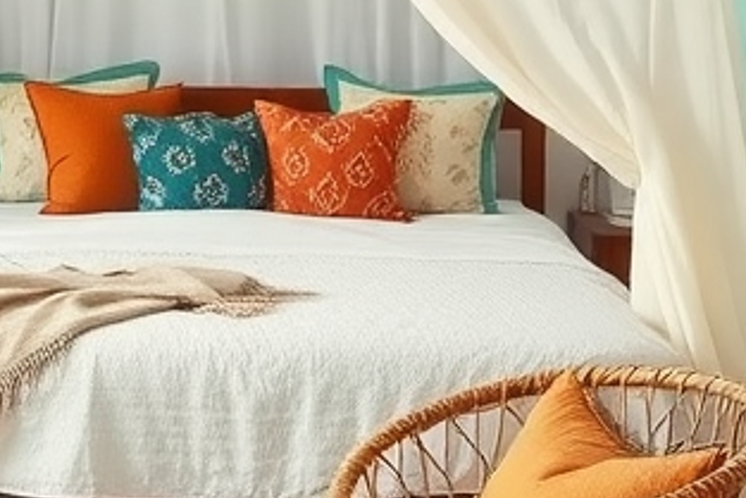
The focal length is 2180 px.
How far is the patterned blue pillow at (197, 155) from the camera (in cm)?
544.5
